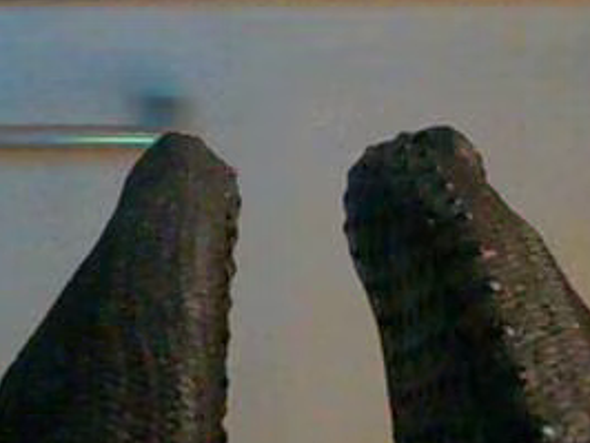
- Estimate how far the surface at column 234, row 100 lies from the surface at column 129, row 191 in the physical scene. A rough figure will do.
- 257 mm.
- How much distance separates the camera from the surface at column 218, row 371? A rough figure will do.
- 70 mm.
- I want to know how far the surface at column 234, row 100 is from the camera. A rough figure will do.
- 341 mm.
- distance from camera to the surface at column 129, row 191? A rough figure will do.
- 88 mm.
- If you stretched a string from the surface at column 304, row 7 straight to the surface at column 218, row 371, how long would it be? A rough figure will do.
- 261 mm.
